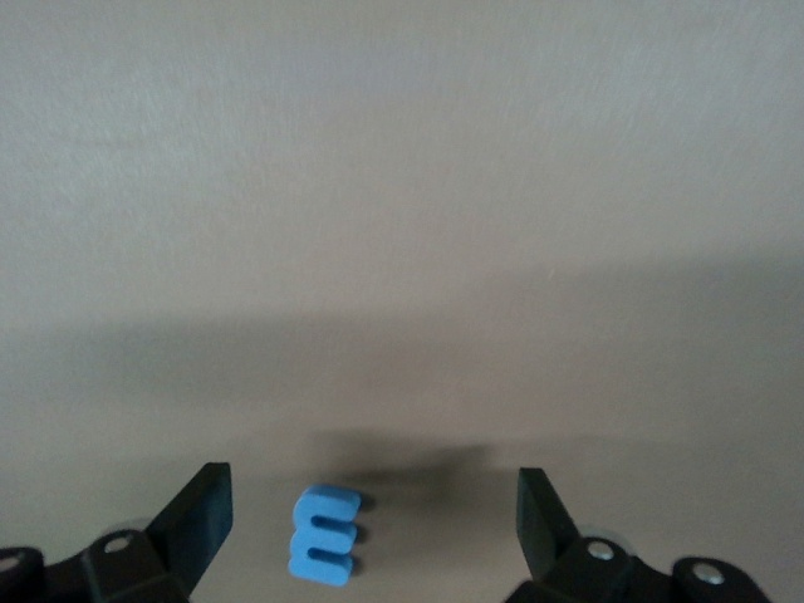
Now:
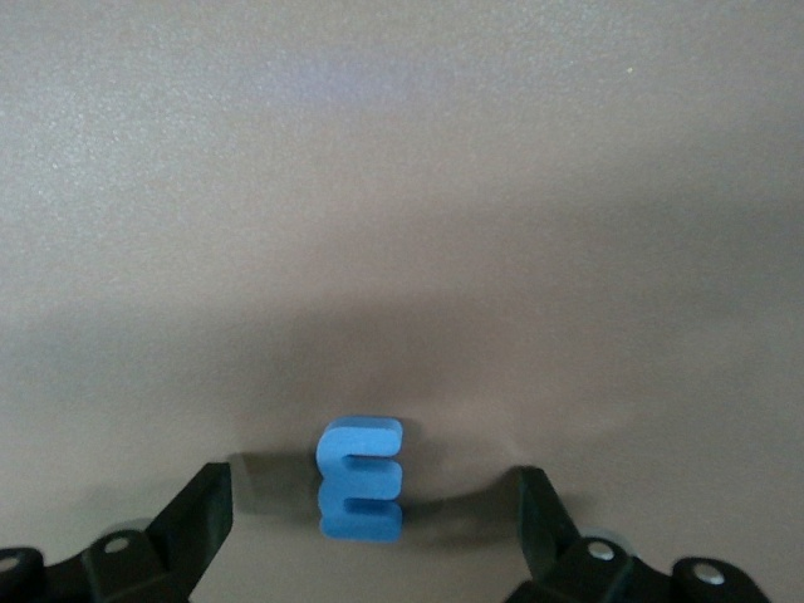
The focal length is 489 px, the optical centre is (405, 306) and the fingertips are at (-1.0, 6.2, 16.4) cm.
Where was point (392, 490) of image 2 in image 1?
[347, 546]
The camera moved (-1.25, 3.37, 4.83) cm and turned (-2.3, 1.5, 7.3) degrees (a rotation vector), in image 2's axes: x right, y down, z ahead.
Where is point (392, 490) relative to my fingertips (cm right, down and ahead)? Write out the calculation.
In image 1: (347, 546)
Lens distortion: small
Without the rotation = (347, 546) rotated by (2.3, -1.5, -7.3) degrees = (365, 529)
Shift in y = 529 − 490 = 39 px
Pixels from centre = 529 − 306 = 223 px
Depth = (focal length × move down − pixels from centre × move ahead) ÷ shift = (489 × 3.37 − 223 × 4.83) ÷ 39 = (1647.93 − 1077.09) ÷ 39 = 570.84 ÷ 39 = 14.6 cm
Right of the camera = (x − centre x) × depth ÷ focal length = (392 − 405) × 14.6 ÷ 489 = -0.4 cm
Down from the camera = (y − centre y) × depth ÷ focal length = (490 − 306) × 14.6 ÷ 489 = 5.5 cm
Offset = (right, down, depth) − fingertips = (-0.4, 5.5, 14.6) − (-1.0, 6.2, 16.4) = (0.6, -0.7, -1.8) cm
Between the fingers? yes
